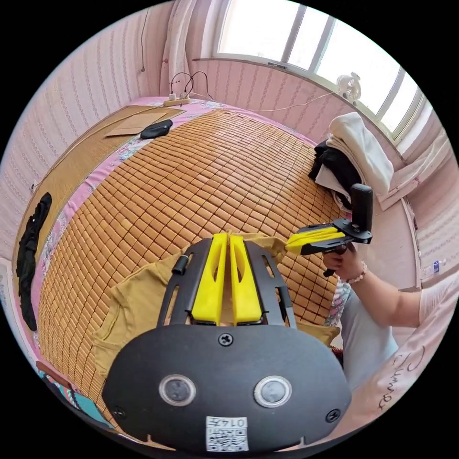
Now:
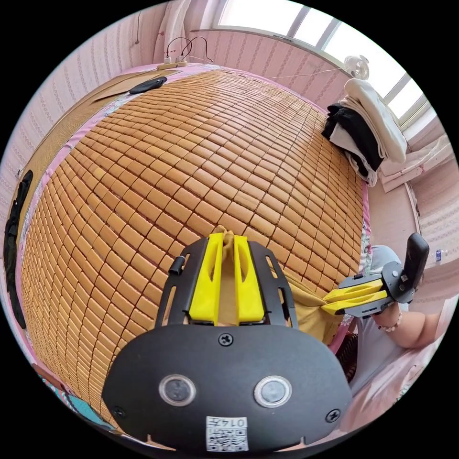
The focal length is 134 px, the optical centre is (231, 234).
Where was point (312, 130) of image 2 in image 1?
[299, 174]
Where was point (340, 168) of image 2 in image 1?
[323, 208]
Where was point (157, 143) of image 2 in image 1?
[171, 204]
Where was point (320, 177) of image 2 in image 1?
[300, 223]
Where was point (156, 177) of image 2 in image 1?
[172, 234]
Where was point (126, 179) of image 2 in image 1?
[150, 233]
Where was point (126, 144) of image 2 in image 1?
[145, 200]
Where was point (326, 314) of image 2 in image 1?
hidden
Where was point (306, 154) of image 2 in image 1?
[289, 203]
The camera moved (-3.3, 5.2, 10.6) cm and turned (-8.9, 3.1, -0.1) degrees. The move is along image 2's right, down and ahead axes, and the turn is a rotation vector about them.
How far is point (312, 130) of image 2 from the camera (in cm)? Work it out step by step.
Match in image 1: (299, 174)
Lens distortion: too large to triangulate
Depth by eye ≈ 33.7 cm
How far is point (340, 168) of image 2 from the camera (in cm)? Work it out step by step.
Match in image 1: (323, 208)
Lens distortion: too large to triangulate
Depth by eye ≈ 31.4 cm
